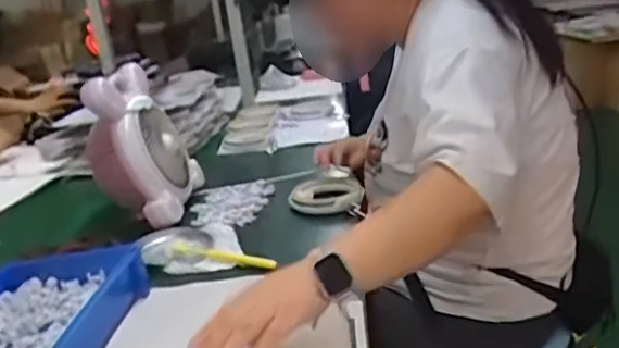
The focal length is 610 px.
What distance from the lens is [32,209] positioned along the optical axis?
1476 mm

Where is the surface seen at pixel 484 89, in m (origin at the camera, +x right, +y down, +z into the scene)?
(0.214, -0.103, 0.746)

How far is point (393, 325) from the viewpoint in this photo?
1000mm

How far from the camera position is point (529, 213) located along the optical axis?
93.7 centimetres

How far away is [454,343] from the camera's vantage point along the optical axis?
3.244 feet

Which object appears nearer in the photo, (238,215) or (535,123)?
(535,123)

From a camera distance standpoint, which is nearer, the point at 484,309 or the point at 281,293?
the point at 281,293

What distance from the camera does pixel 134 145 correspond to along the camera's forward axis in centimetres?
100.1

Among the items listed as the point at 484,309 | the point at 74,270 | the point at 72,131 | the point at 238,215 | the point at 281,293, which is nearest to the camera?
the point at 281,293

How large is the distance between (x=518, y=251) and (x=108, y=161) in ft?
2.196

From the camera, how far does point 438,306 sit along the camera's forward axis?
38.18 inches

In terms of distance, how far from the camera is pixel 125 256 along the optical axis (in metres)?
0.820

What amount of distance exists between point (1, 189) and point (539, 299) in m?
1.145

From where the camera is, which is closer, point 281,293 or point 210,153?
point 281,293

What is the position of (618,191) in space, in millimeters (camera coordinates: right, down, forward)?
(577, 33, 1142)

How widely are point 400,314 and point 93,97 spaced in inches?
23.48

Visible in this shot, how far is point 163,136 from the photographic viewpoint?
107.2 centimetres

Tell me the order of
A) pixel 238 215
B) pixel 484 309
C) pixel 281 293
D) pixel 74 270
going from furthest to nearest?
pixel 238 215 → pixel 484 309 → pixel 74 270 → pixel 281 293

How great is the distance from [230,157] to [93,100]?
0.505 metres

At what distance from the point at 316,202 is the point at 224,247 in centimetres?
18.4

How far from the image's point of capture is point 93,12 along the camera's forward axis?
5.655ft

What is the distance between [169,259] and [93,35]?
1.088 meters

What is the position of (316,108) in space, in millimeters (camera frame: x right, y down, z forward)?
(20, -189, 1758)
